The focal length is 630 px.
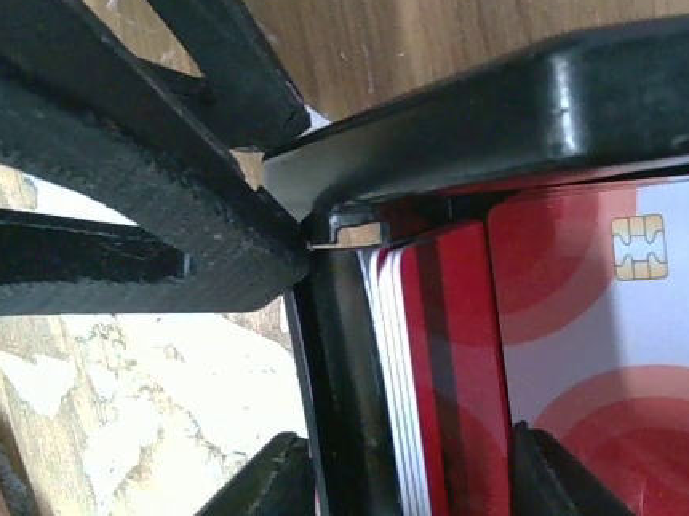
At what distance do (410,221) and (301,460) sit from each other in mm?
38

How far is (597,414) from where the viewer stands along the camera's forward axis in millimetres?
113

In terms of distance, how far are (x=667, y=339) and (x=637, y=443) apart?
0.021m

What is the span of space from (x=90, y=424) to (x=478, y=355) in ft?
0.304

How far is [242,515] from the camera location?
69 millimetres

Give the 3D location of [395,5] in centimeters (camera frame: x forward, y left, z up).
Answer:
(12.0, -1.0, 4.9)

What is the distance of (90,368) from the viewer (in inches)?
5.68

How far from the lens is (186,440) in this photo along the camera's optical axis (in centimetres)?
14.1

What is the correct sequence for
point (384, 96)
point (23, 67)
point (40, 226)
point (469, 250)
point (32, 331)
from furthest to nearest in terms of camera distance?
point (32, 331) > point (384, 96) > point (469, 250) > point (40, 226) > point (23, 67)

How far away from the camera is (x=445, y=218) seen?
10.6 cm

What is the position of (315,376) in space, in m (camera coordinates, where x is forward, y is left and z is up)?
(0.093, 0.004, -0.017)

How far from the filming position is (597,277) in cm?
10.8

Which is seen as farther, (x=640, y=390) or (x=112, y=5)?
(x=112, y=5)

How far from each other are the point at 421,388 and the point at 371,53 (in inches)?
2.87

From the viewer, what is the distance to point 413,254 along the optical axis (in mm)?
77

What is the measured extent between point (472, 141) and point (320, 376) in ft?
0.167

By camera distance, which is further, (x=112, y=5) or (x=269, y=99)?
(x=112, y=5)

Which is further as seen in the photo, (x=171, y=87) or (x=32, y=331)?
(x=32, y=331)

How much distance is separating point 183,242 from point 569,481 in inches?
2.10

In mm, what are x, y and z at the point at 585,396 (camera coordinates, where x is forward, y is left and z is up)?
(113, -45, -26)

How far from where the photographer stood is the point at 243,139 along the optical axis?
0.111 meters

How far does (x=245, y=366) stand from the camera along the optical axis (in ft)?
0.447

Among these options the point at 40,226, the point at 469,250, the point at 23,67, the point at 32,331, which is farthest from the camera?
the point at 32,331
